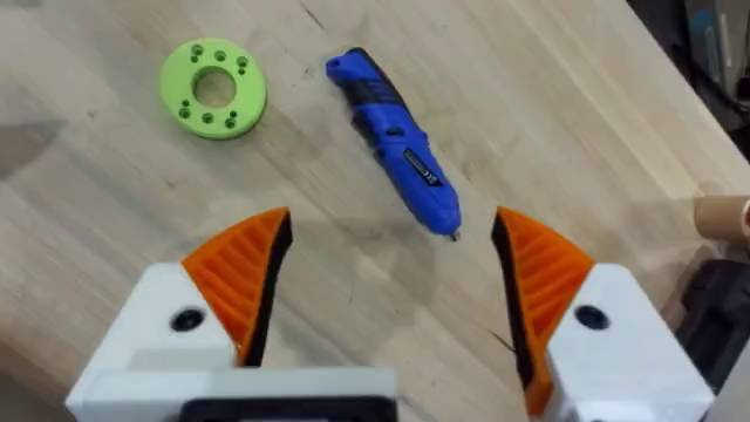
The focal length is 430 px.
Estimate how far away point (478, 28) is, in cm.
47.2
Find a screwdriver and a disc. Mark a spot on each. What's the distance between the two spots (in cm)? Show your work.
Screwdriver: pixel (394, 142), depth ≈ 40.4 cm
Disc: pixel (211, 87), depth ≈ 39.3 cm
Gap across the image ≈ 17.5 cm
Depth gap = 40.4 − 39.3 = 1.1 cm
Distance = √(gap across the image² + depth gap²) = √(17.5² + 1.1²) = 17.5 cm
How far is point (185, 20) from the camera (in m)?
0.389
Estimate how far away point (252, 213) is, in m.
0.408
